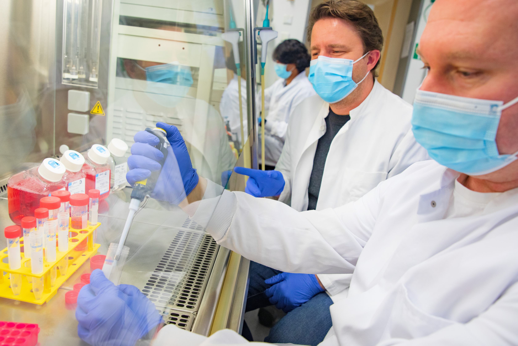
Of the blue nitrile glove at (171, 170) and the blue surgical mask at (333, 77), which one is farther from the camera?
the blue surgical mask

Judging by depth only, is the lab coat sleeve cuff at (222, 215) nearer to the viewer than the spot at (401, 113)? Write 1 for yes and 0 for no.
1

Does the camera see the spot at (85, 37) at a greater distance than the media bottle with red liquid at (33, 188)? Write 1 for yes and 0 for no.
1

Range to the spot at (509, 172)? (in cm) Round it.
55 centimeters

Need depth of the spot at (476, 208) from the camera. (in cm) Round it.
59 centimeters

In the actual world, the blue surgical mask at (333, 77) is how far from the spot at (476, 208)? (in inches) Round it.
22 inches

